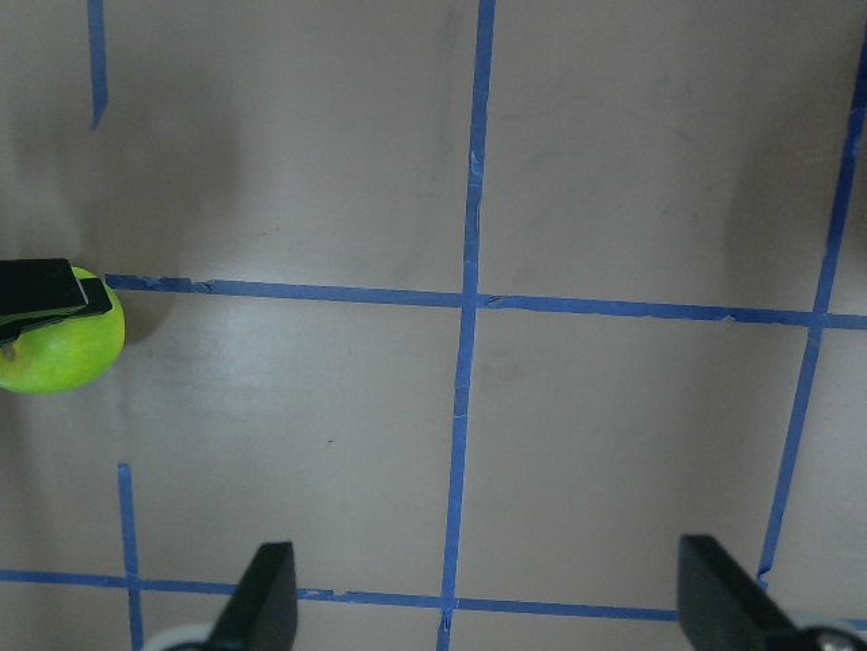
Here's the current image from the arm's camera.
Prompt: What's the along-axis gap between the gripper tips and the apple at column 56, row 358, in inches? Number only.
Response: 7.9

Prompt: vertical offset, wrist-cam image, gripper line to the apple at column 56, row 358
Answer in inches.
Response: up 0.6

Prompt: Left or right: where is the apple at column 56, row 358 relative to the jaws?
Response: left

